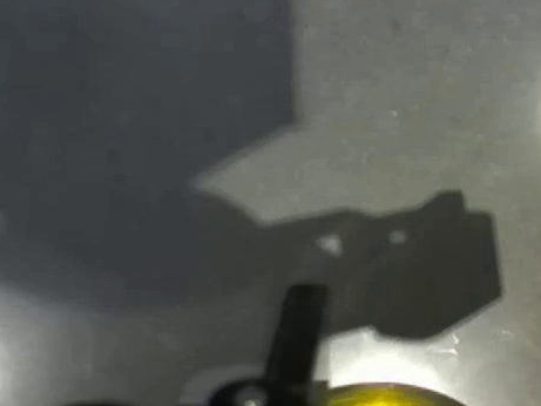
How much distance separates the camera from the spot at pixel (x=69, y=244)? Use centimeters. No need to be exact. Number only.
30
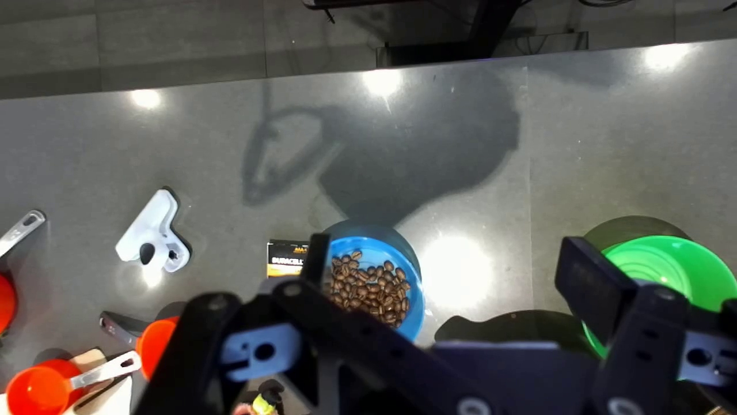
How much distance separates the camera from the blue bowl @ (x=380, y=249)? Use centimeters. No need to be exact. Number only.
39
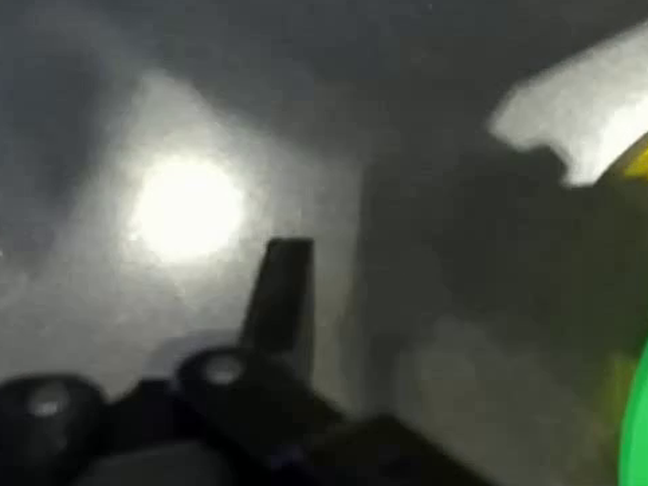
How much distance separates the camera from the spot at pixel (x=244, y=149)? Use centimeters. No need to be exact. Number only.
21
